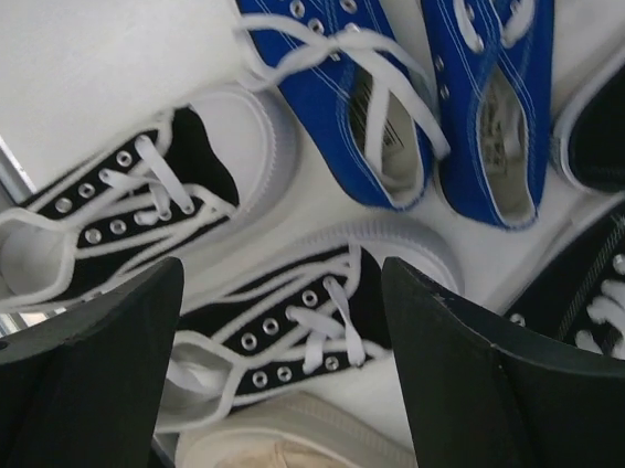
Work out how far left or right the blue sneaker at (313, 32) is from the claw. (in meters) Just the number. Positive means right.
+0.015

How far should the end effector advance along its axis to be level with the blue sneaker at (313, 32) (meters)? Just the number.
0.146

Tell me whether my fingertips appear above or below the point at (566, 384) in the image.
above

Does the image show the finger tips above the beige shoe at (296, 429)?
yes

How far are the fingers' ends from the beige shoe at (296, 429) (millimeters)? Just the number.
201

